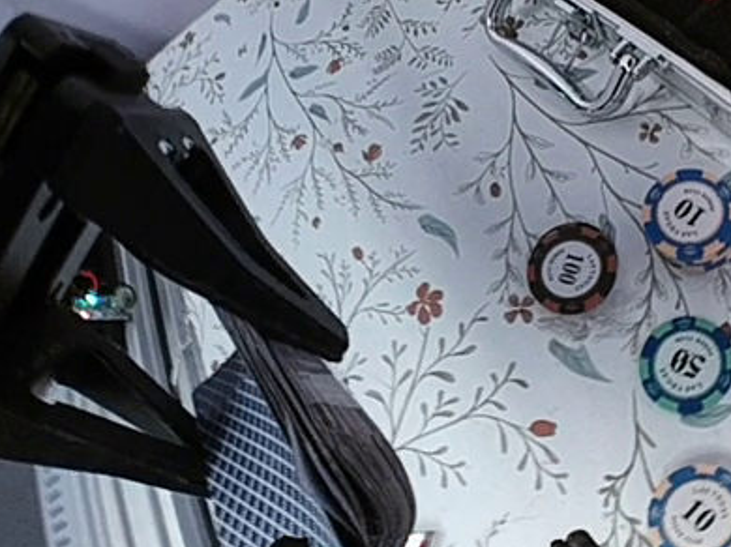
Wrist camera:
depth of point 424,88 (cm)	34.8
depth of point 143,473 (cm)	14.9
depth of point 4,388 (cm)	13.6
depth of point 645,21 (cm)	25.0
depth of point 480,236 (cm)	29.7
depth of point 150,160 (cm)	12.3
